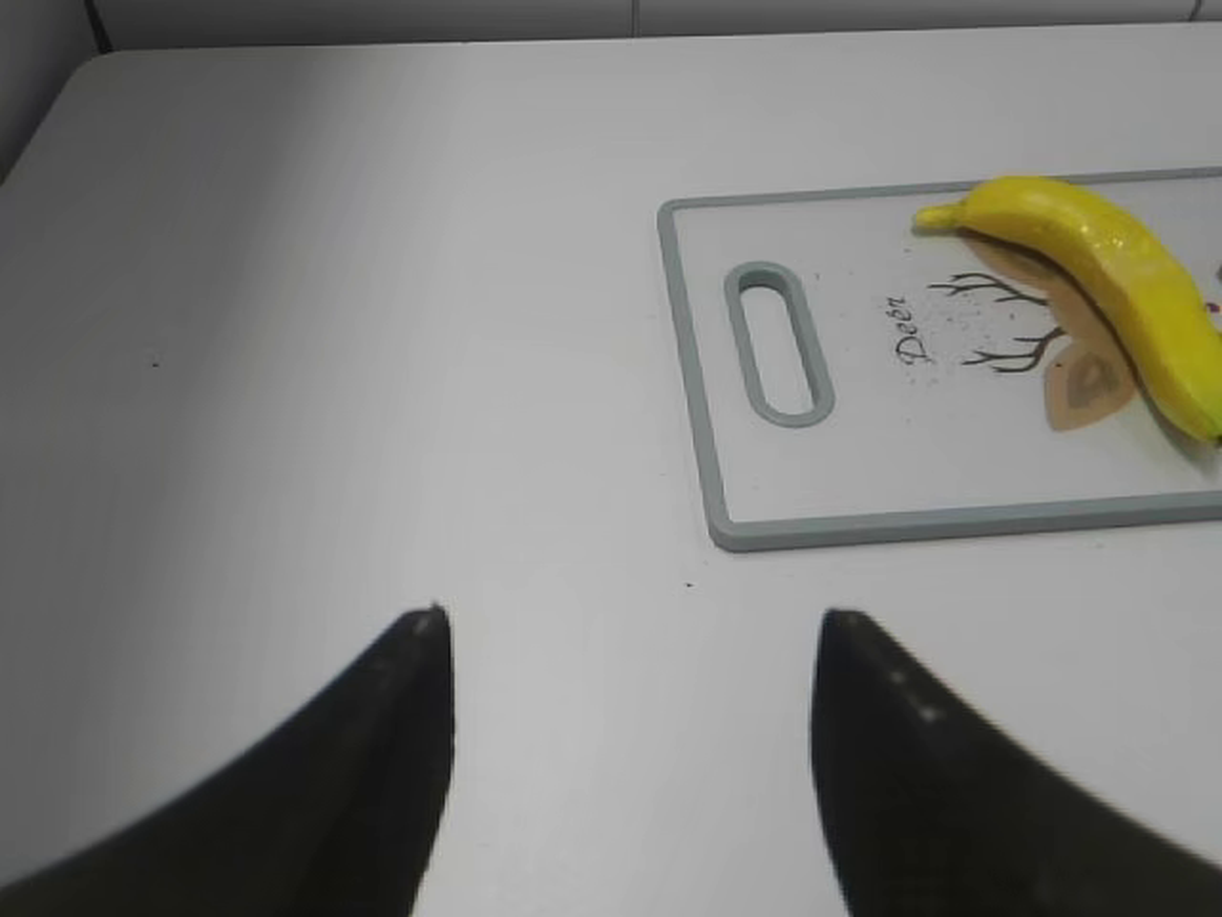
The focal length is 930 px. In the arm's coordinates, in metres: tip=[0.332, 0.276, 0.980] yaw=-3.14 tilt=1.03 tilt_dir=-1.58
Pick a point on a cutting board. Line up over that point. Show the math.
Cutting board: at (892, 383)
Where the gripper would land: below the image
Gap right in the image ≈ 0.128 m
Gap up in the image ≈ 0.244 m
Image right, in the arm's axes = (cos(yaw), sin(yaw)) = (cos(-3.14), sin(-3.14)) = (-1.000, -0.002)
Image up, in the arm's axes = (-sin(yaw), cos(yaw)) = (0.002, -1.000)
Move = gap right * image right + gap up * image up = 0.128 * (-1.000, -0.002) + 0.244 * (0.002, -1.000) = (-0.128, -0.244) m
Goal = tip + move = (0.332, 0.276) + (-0.128, -0.244) = (0.204, 0.032) m
Distance to move = sqrt((-0.128)^2 + (-0.244)^2) = 0.276 m
Lined up before moving (within 0.02 m)? 0.276 >= 0.02, so no
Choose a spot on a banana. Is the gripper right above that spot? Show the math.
Banana: at (1142, 291)
Where the gripper would land: below the image
Gap right in the image ≈ 0.240 m
Gap up in the image ≈ 0.274 m
Image right, in the arm's axes = (cos(yaw), sin(yaw)) = (cos(-3.14), sin(-3.14)) = (-1.000, -0.002)
Image up, in the arm's axes = (-sin(yaw), cos(yaw)) = (0.002, -1.000)
Move = gap right * image right + gap up * image up = 0.240 * (-1.000, -0.002) + 0.274 * (0.002, -1.000) = (-0.239, -0.274) m
Goal = tip + move = (0.332, 0.276) + (-0.239, -0.274) = (0.093, 0.002) m
Distance to move = sqrt((-0.239)^2 + (-0.274)^2) = 0.364 m
Lined up (within 0.02 m)? 0.364 >= 0.02, so no
